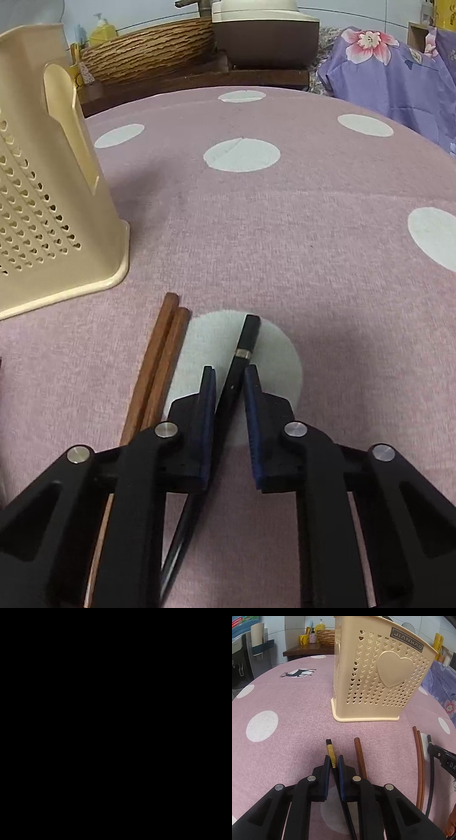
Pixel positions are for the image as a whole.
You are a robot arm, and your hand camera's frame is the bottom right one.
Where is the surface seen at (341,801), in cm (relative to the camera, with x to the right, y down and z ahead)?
(-0.1, 8.2, 9.7)

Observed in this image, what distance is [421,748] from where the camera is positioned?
154 mm

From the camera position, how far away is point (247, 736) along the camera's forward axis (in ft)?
0.40

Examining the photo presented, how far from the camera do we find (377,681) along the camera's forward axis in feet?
0.38

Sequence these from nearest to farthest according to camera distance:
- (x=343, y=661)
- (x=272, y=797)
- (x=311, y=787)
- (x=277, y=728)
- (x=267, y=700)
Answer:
(x=272, y=797) → (x=311, y=787) → (x=343, y=661) → (x=277, y=728) → (x=267, y=700)

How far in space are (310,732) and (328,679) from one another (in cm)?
17.2

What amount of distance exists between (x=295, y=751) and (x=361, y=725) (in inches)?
4.27

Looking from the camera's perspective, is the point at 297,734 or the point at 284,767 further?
the point at 297,734

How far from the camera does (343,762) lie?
10.5 cm

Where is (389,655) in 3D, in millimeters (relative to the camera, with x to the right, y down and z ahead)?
(50, -77, 86)

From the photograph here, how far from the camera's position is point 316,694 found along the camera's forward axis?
20.5 centimetres

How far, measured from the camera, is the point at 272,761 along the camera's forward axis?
0.11 meters

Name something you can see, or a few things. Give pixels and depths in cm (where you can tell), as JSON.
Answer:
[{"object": "raised heart", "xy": [394, 669], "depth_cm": 10.1}, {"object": "gold band", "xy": [331, 754]}, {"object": "round table", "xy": [285, 698], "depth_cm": 18.8}, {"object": "single brown wooden chopstick", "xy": [359, 757], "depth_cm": 13.3}]

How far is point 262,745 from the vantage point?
0.12 metres

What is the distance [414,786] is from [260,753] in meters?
0.23

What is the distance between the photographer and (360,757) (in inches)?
5.25

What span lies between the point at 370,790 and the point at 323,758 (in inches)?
3.08

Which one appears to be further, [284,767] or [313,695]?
[313,695]
